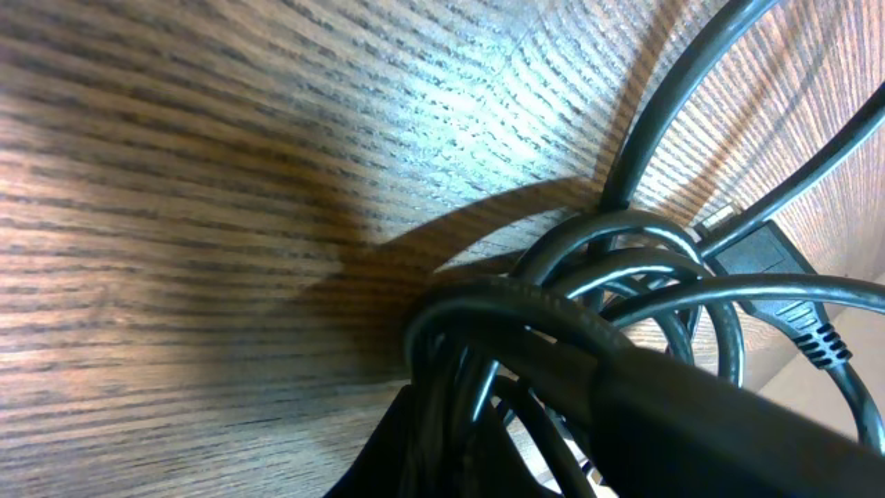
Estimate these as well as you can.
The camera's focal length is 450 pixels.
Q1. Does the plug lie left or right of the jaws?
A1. Right

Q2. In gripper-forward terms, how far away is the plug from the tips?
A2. Roughly 6.0 cm

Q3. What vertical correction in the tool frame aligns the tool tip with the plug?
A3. Up by 0.7 cm

